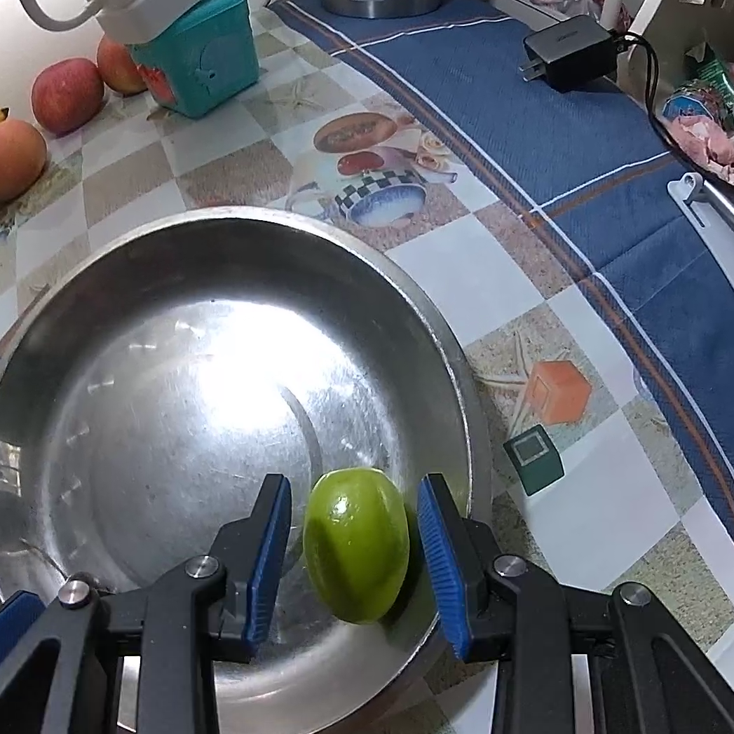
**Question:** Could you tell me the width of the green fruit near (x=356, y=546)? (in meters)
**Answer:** Around 0.036 meters

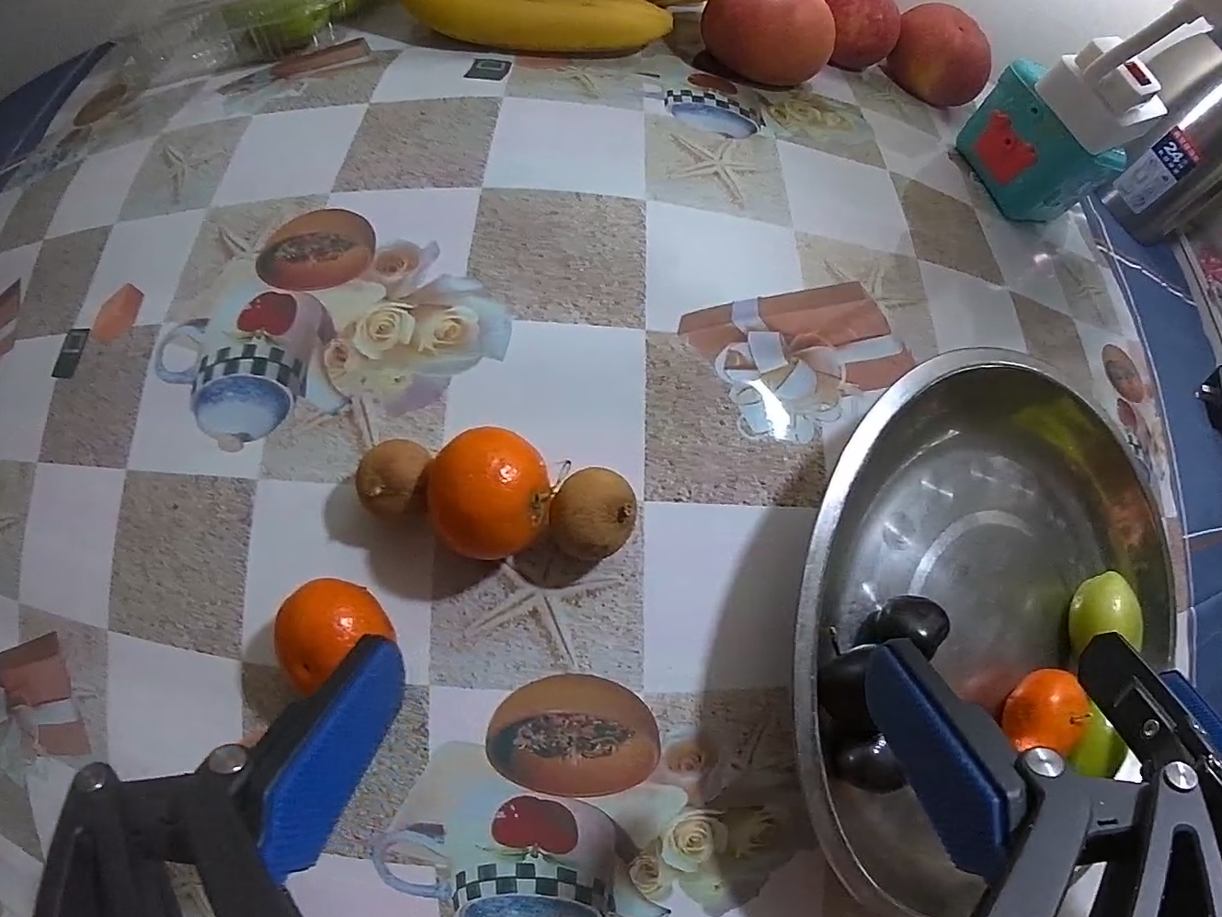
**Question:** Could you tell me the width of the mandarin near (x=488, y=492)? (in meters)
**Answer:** Around 0.034 meters

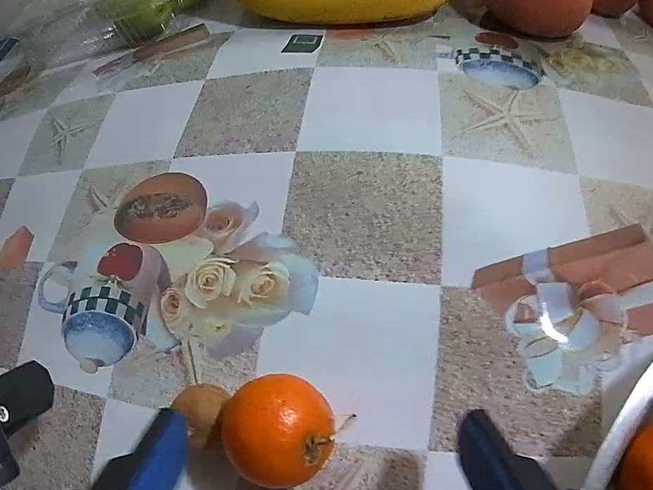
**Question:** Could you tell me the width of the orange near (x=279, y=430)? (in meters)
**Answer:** Around 0.035 meters

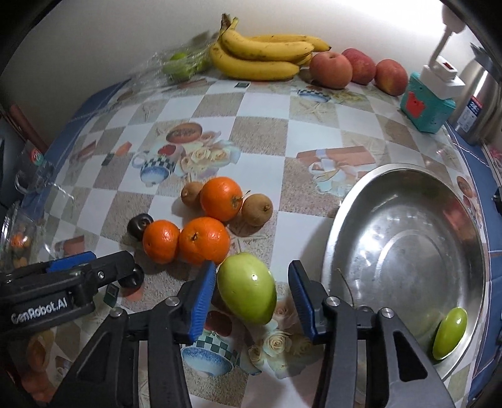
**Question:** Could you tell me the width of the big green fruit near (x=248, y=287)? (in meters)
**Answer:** Around 0.037 meters

